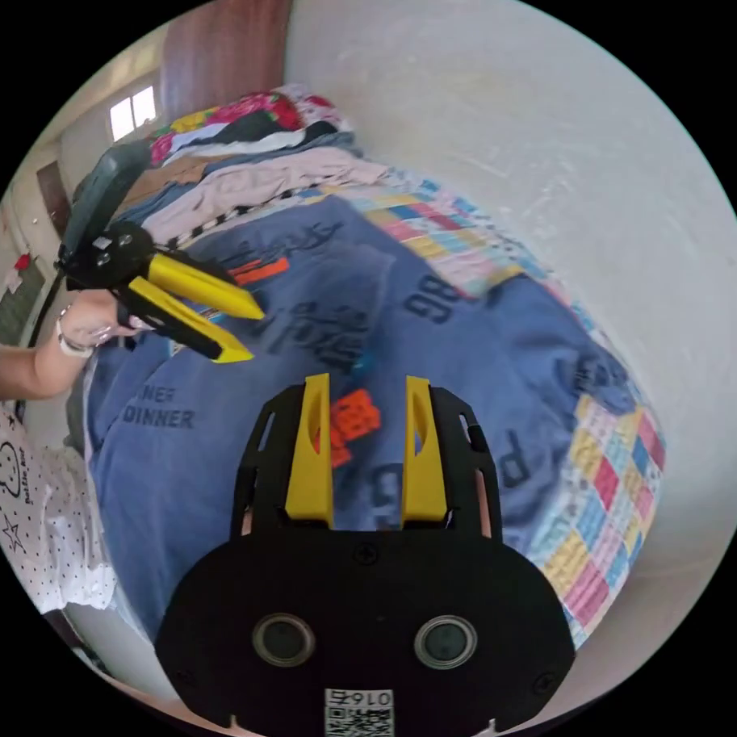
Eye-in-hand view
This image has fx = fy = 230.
Operator: Give me the depth of the surface at [551, 402].
(a) 89 millimetres (b) 231 millimetres (c) 144 millimetres (d) 56 millimetres
Robot: b
Operator: Where along the depth axis is the surface at [425, 360], counting from the camera?
(a) 114 millimetres (b) 55 millimetres (c) 237 millimetres
Robot: c
Operator: Between the surface at [262, 248] and the surface at [338, 462], what's closest to the camera?
(a) the surface at [262, 248] (b) the surface at [338, 462]
Robot: b
Operator: Compute the norm of the vector from the surface at [425, 360] to the surface at [451, 209].
(a) 1637 millimetres (b) 492 millimetres (c) 2986 millimetres (d) 897 millimetres
Robot: b
